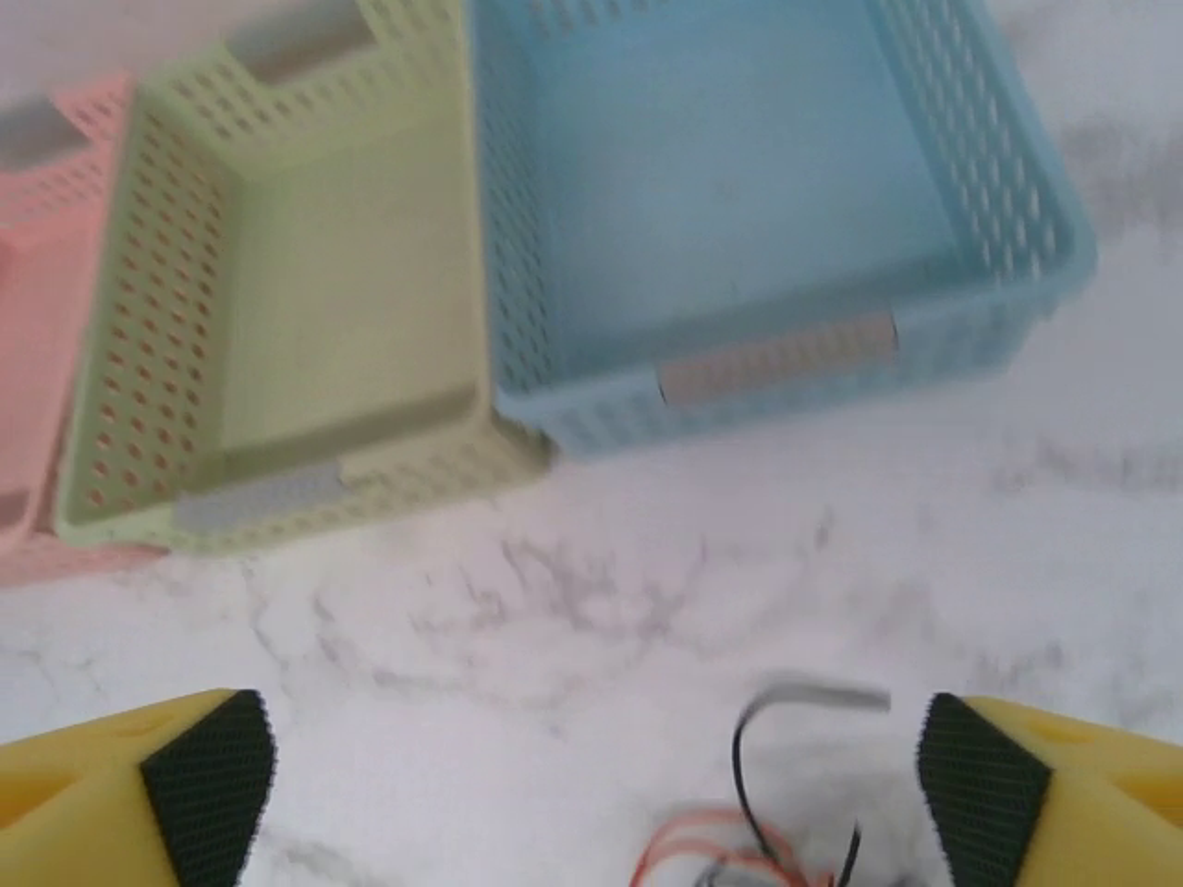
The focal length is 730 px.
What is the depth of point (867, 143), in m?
0.357
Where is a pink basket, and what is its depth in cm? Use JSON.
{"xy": [60, 143], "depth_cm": 46.0}
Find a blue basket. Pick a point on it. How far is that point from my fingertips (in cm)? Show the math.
Where the fingertips would meet: at (594, 726), depth: about 9.3 cm
Blue basket: at (758, 207), depth: about 36.1 cm
Ahead = object depth - fingertip depth = 36.1 - 9.3 = 26.8 cm
Right of the fingertips: about 8.2 cm
Down from the fingertips: about -15.5 cm
Straight-line distance = sqrt(ahead^2 + right^2 + down^2) = sqrt(26.8^2 + 8.2^2 + (-15.5)^2) = 32.0 cm
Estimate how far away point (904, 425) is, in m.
0.306
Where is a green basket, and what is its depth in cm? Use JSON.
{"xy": [285, 383], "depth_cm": 41.1}
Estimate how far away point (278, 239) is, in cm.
45.7
